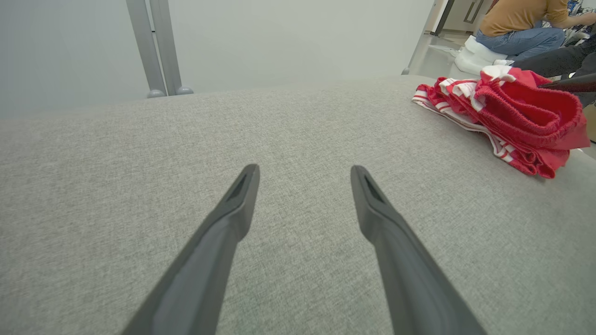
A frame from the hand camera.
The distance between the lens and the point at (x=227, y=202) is 8.1cm.
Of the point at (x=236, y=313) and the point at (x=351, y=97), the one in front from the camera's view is the point at (x=236, y=313).
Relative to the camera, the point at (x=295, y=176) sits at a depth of 19.2cm.
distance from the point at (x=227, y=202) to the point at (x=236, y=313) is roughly 7.2cm
